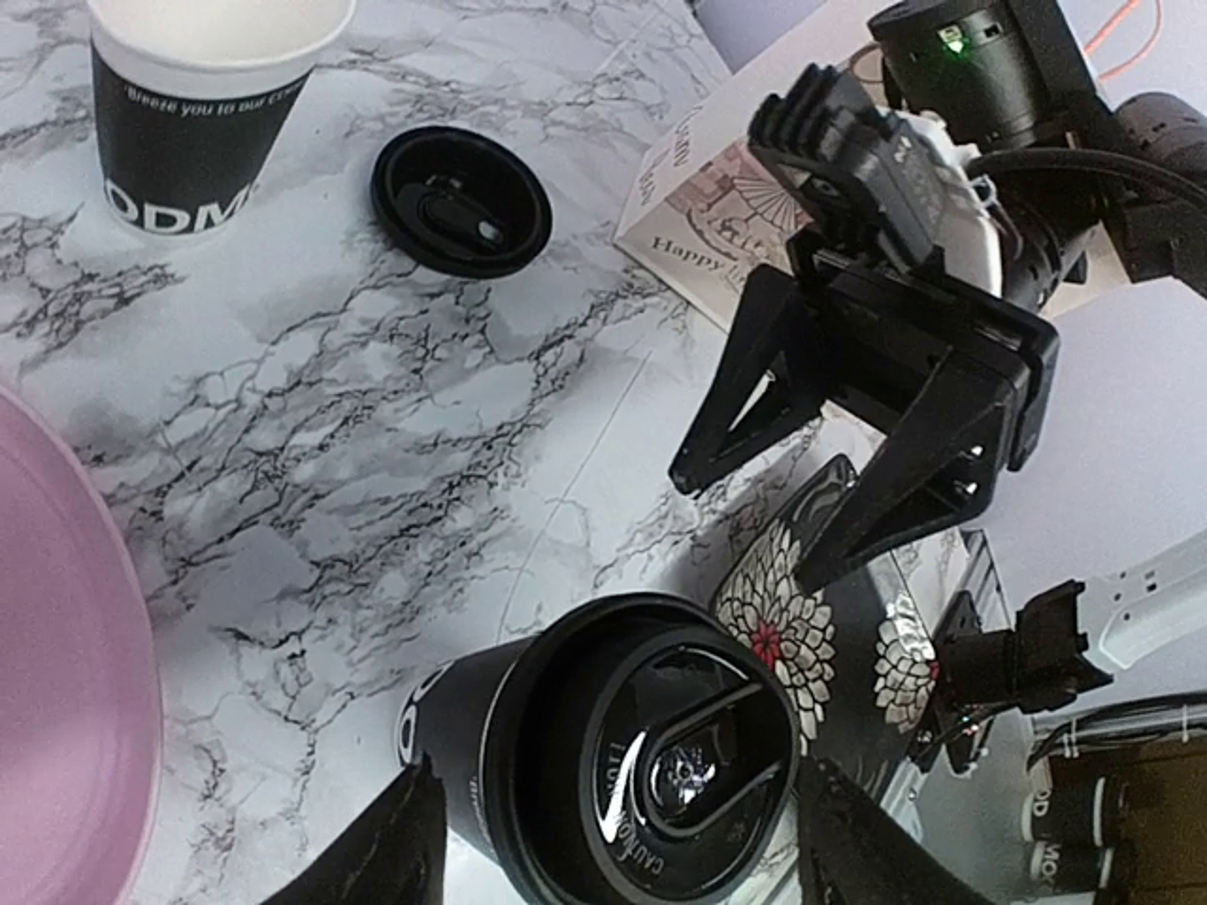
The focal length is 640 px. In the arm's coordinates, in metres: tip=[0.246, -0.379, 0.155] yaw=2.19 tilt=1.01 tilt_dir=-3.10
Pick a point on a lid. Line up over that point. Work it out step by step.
Lid: pixel (459, 202)
Where the gripper would land: (506, 774)
Offset right in the picture ≈ 0.020 m (as if seen from straight overhead; perspective puts the point's pixel left of the landing spot)
Offset up in the picture ≈ 0.243 m
Picture right, in the arm's axes = (cos(yaw), sin(yaw)) = (cos(2.19), sin(2.19)) = (-0.580, 0.814)
Picture up, in the arm's axes = (-sin(yaw), cos(yaw)) = (-0.814, -0.580)
Move = offset right × picture right + offset up × picture up = 0.020 × (-0.580, 0.814) + 0.243 × (-0.814, -0.580) = (-0.209, -0.125) m
Goal = tip + move = (0.246, -0.379) + (-0.209, -0.125) = (0.037, -0.504) m
Distance to move = √((-0.209)² + (-0.125)²) = 0.244 m
Lined up to begin with (within 0.02 m)? 0.244 ≥ 0.02, so no
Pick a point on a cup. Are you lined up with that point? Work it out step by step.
Cup: pixel (198, 80)
Where the gripper would land: (506, 774)
Offset right in the picture ≈ -0.101 m
Offset up in the picture ≈ 0.158 m
Picture right, in the arm's axes = (cos(yaw), sin(yaw)) = (cos(2.19), sin(2.19)) = (-0.580, 0.814)
Picture up, in the arm's axes = (-sin(yaw), cos(yaw)) = (-0.814, -0.580)
Move = offset right × picture right + offset up × picture up = -0.101 × (-0.580, 0.814) + 0.158 × (-0.814, -0.580) = (-0.070, -0.174) m
Goal = tip + move = (0.246, -0.379) + (-0.070, -0.174) = (0.176, -0.553) m
Distance to move = √((-0.070)² + (-0.174)²) = 0.188 m
Lined up (within 0.02 m)? 0.188 ≥ 0.02, so no
